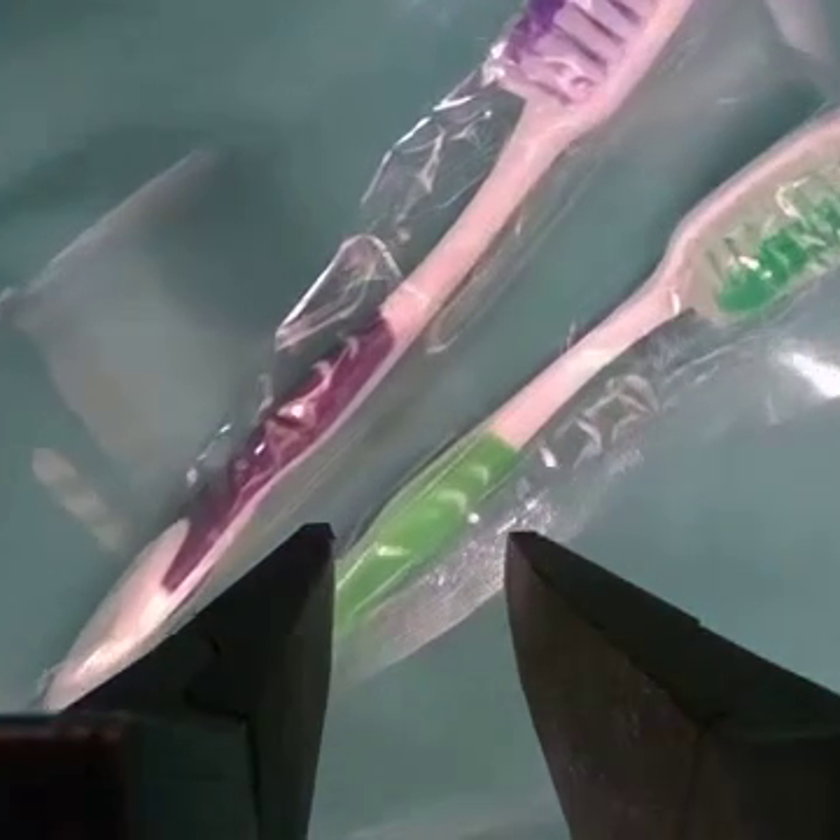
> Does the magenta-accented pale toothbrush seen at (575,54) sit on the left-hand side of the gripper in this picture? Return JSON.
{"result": false}
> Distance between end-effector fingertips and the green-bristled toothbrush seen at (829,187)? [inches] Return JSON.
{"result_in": 2.9}
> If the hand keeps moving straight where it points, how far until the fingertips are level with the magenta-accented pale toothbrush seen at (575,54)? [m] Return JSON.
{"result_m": 0.008}
